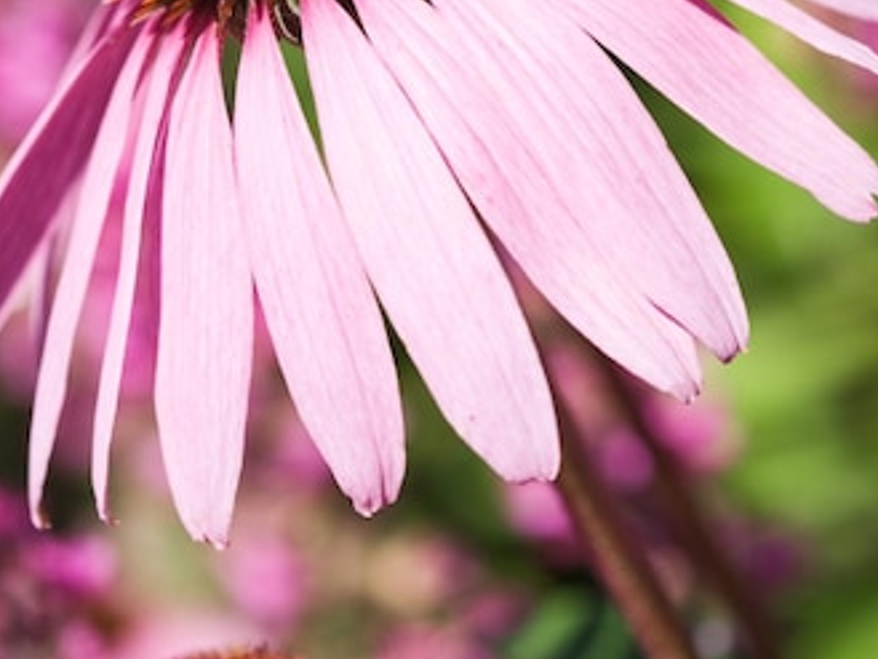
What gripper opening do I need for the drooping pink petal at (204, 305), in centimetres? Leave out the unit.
0.7
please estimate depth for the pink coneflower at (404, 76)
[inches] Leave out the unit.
10.8
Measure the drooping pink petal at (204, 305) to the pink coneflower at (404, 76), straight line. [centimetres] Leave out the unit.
2.3
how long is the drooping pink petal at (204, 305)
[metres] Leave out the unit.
0.037
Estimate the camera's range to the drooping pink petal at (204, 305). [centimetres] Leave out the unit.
26.7
